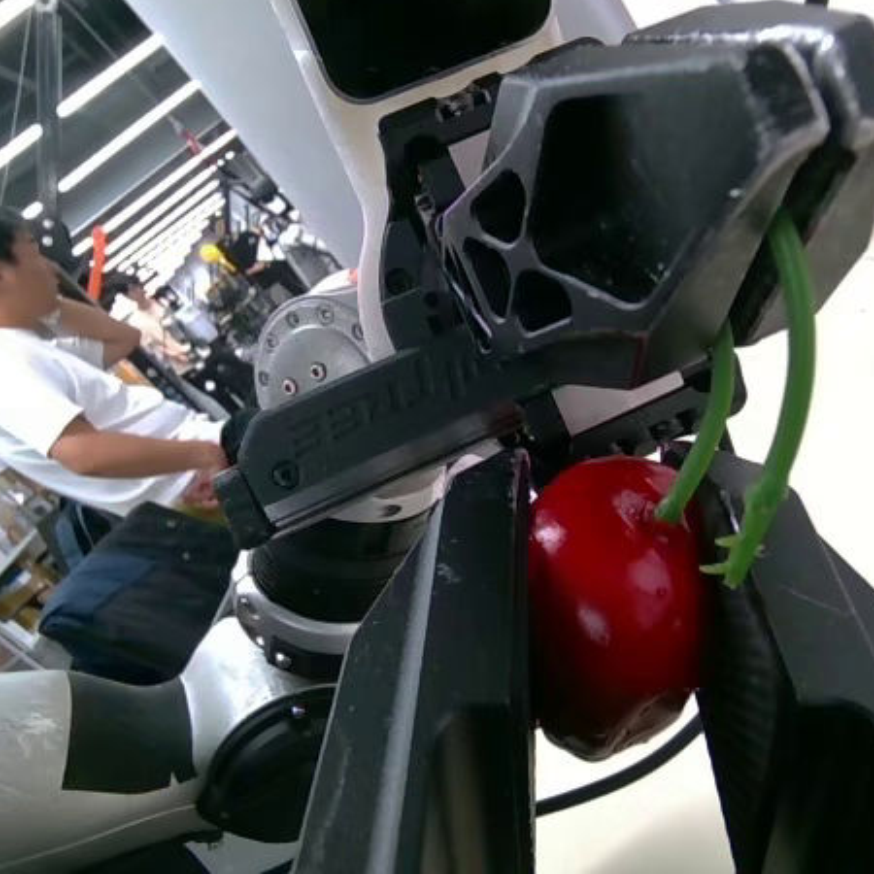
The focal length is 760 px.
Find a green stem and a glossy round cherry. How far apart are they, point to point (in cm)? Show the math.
Green stem: pixel (711, 441), depth ≈ 7.2 cm
Glossy round cherry: pixel (616, 577), depth ≈ 7.0 cm
Offset across the image ≈ 1.6 cm
Depth offset = 7.2 − 7.0 = 0.2 cm
Distance = √(offset across the image² + depth offset²) = √(1.6² + 0.2²) = 1.6 cm
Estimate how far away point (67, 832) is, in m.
0.225
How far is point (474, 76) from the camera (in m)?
0.128
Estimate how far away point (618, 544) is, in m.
0.072
